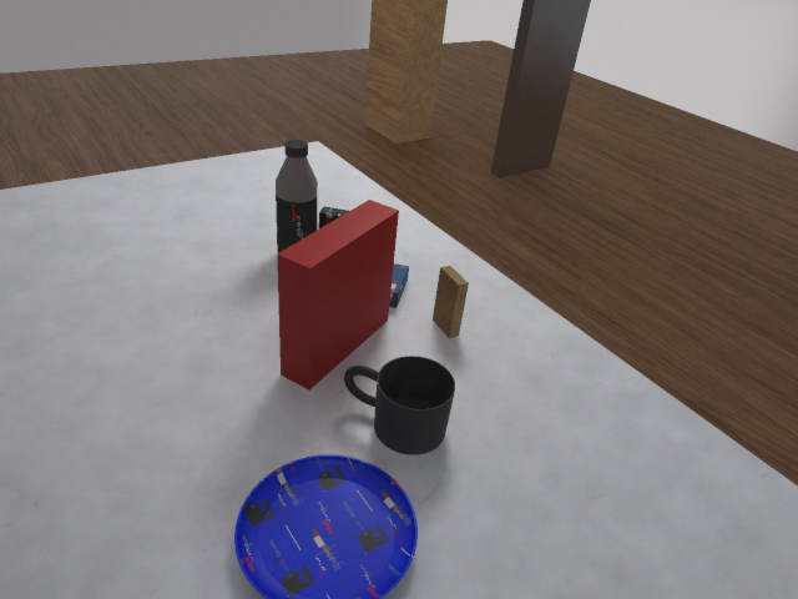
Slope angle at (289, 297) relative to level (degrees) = 90
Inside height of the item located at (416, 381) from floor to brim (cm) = 6
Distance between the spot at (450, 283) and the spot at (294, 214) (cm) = 24
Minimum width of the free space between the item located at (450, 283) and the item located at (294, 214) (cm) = 20
